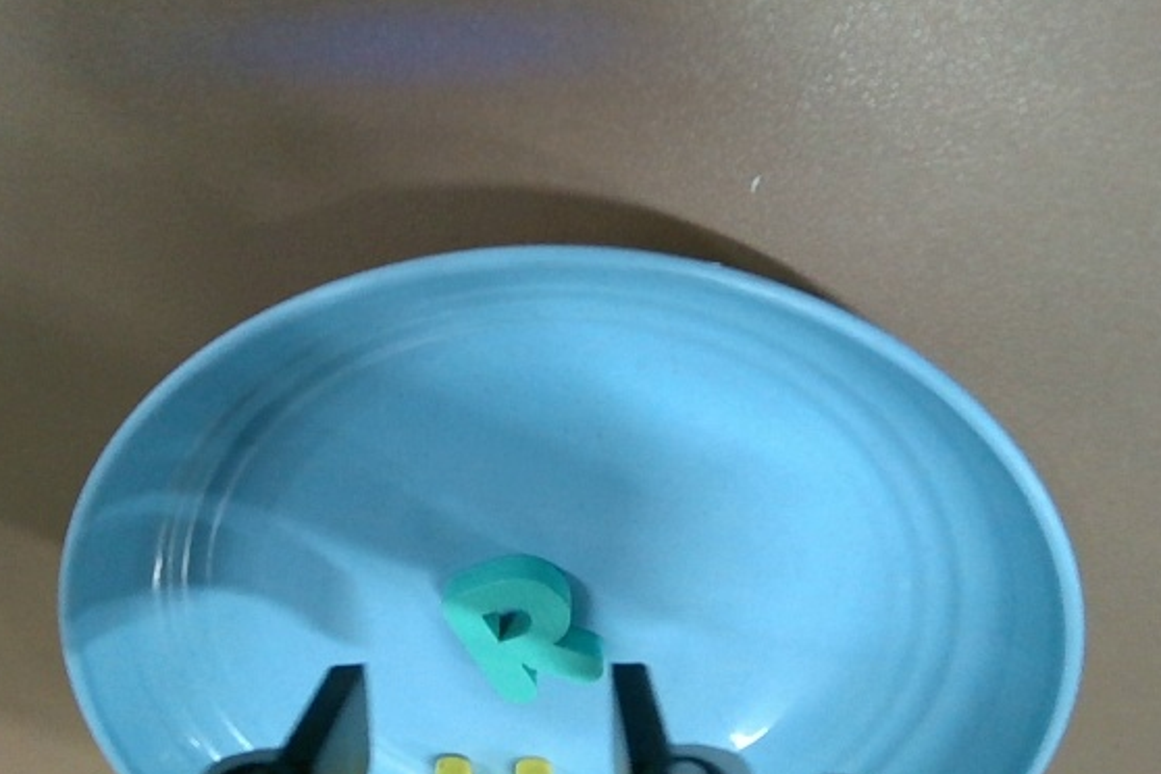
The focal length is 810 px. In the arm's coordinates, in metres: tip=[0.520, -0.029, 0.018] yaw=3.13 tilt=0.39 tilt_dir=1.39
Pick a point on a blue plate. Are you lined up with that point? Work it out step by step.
Blue plate: at (870, 529)
Spot straight below the gripper: (493, 665)
Error right in the picture ≈ 0.076 m
Error up in the picture ≈ 0.032 m
Picture right, in the arm's axes = (cos(yaw), sin(yaw)) = (cos(3.13), sin(3.13)) = (-1.000, 0.012)
Picture up, in the arm's axes = (-sin(yaw), cos(yaw)) = (-0.012, -1.000)
Move = error right × picture right + error up × picture up = 0.076 × (-1.000, 0.012) + 0.032 × (-0.012, -1.000) = (-0.076, -0.031) m
Goal = tip + move = (0.520, -0.029) + (-0.076, -0.031) = (0.444, -0.060) m
Distance to move = √((-0.076)² + (-0.031)²) = 0.082 m
Lined up (within 0.02 m)? 0.082 ≥ 0.02, so no
